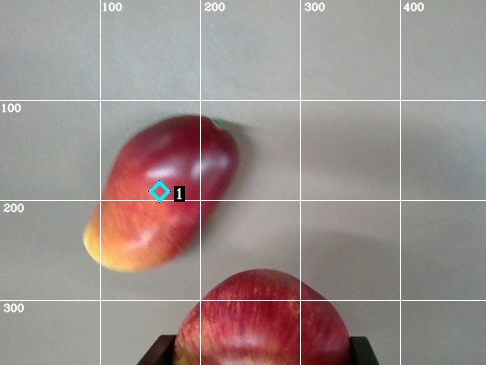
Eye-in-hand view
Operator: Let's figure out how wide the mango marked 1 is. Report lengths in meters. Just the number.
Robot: 0.063
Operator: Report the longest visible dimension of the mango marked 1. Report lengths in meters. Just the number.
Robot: 0.115
